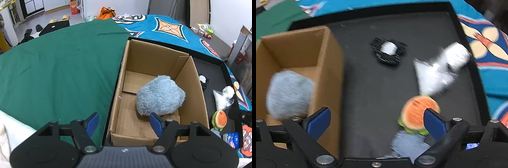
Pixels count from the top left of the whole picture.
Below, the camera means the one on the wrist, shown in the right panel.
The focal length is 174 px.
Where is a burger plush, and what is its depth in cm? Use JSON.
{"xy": [418, 112], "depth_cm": 23.2}
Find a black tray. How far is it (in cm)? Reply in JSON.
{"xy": [371, 82], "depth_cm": 30.7}
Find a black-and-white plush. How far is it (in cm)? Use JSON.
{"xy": [388, 52], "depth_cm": 31.5}
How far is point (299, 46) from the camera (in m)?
0.290
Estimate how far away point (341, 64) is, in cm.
28.9
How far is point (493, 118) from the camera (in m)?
0.238
